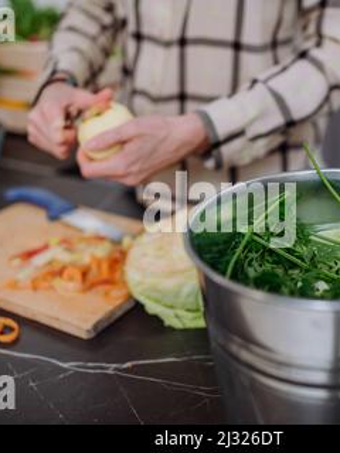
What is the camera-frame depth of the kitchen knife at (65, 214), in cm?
124.6
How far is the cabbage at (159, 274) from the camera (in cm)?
92.5
